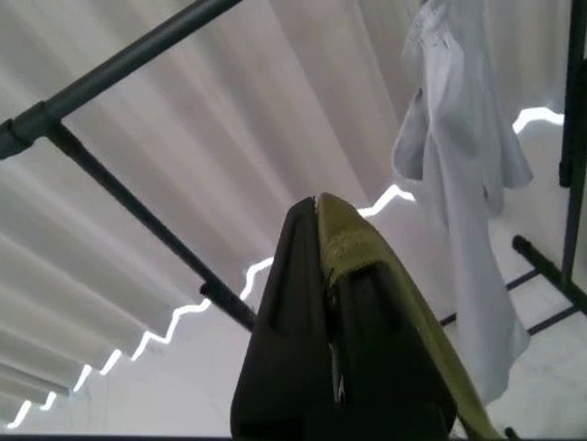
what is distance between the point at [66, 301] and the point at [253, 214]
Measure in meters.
0.75 m

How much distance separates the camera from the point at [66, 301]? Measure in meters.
1.41 m

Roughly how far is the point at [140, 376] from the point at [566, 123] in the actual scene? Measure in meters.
1.65 m

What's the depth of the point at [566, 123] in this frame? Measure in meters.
0.69 m

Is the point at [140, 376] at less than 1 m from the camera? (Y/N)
N

